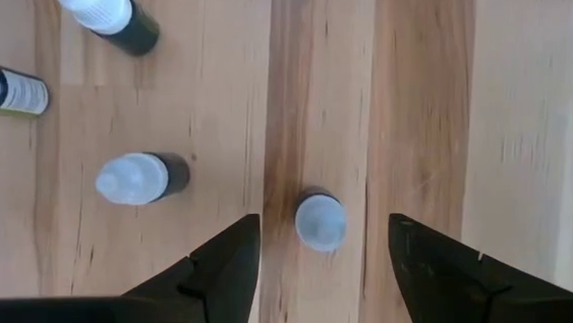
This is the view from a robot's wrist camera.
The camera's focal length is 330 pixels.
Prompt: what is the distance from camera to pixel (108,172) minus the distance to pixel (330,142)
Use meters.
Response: -0.042

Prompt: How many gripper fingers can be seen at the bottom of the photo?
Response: Two gripper fingers can be seen.

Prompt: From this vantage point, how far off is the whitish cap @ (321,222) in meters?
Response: 0.108

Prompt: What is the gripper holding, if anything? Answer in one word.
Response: Nothing

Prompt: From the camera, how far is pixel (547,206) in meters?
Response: 0.143

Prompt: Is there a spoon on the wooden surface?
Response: No, there is no spoon in view.

